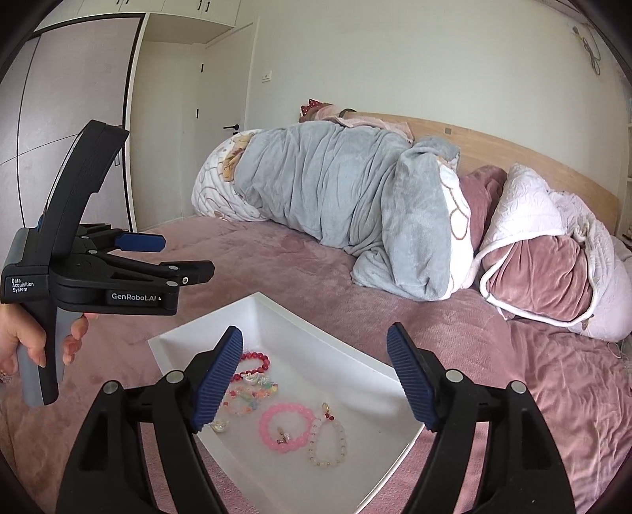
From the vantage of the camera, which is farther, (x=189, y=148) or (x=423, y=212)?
(x=189, y=148)

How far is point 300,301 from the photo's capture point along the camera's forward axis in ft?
1.690

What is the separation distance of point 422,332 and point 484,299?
0.285 m

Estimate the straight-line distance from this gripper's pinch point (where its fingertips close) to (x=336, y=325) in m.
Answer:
0.320

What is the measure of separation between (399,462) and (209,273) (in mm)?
240

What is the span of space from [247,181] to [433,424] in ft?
2.878

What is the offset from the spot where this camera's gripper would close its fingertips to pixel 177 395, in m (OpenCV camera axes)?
(-0.050, 0.010, -0.063)

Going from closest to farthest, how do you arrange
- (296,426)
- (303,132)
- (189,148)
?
(296,426), (303,132), (189,148)

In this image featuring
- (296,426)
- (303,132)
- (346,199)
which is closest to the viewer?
(296,426)

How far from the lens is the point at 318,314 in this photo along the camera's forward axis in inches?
18.63

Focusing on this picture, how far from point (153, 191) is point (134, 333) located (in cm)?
227.9

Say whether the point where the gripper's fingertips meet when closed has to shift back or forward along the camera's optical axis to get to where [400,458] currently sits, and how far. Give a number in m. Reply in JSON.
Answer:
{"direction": "forward", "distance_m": 0.029}

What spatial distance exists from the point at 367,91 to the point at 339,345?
4.382ft

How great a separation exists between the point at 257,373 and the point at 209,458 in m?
0.155

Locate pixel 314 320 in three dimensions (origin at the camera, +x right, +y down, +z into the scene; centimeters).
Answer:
(-0.2, 10.9, 45.4)

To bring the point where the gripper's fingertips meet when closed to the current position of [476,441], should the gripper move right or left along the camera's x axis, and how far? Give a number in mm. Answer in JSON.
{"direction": "right", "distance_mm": 218}

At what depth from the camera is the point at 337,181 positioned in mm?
713

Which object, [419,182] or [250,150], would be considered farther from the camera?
[250,150]

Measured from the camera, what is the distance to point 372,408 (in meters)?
0.242

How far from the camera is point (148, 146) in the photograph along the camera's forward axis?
1.765 meters

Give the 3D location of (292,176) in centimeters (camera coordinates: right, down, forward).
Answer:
(-7.6, -28.4, 76.5)

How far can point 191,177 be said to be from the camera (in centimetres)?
232.4

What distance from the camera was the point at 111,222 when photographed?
52.11 inches

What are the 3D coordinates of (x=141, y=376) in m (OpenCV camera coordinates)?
(-0.275, 0.179, 0.280)

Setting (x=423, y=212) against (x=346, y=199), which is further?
(x=346, y=199)

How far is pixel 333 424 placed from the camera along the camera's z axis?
0.256 m

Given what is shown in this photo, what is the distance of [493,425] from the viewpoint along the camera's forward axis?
5.7 cm
